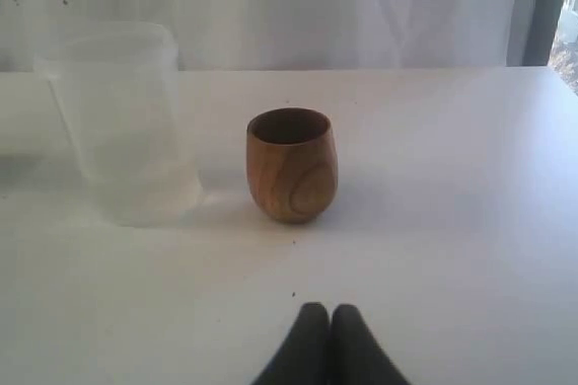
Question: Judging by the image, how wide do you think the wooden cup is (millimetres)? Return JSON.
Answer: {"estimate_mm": 79}

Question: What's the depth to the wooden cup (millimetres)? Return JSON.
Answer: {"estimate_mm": 410}

